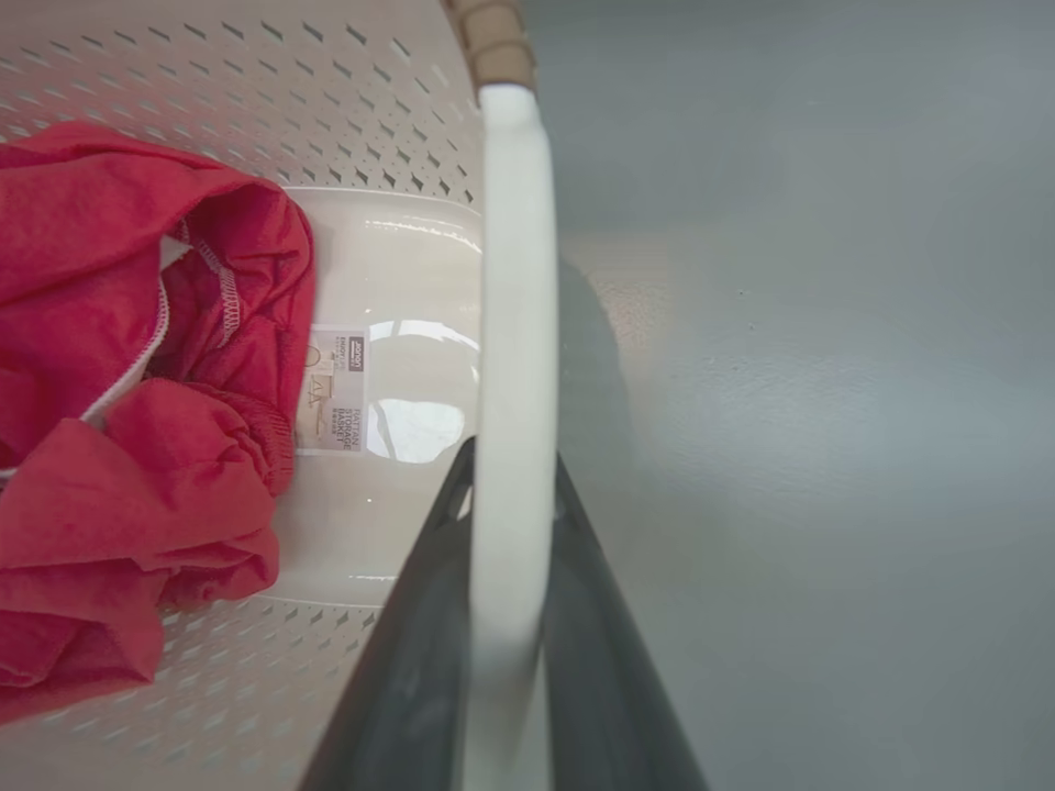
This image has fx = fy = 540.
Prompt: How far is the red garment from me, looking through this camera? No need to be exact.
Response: The camera is 7 inches from the red garment.

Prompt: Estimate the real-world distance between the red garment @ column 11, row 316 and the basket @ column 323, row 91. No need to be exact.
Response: 5 inches

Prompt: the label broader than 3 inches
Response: No

